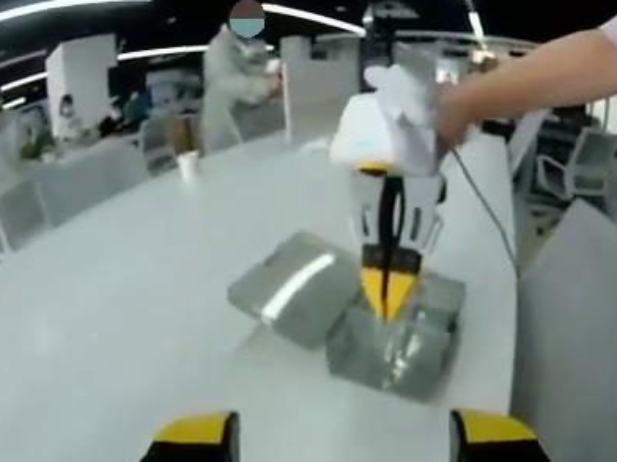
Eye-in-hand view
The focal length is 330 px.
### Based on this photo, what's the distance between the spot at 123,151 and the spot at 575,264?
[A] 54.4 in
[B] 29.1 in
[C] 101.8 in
A

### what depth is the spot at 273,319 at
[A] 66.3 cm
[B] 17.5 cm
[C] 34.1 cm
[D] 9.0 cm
C

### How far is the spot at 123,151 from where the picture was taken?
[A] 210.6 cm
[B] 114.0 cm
B

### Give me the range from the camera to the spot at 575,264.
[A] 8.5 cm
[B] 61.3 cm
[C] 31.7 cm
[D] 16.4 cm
C

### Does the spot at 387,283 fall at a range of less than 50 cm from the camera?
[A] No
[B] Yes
B

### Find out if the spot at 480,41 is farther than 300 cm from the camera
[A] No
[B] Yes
B

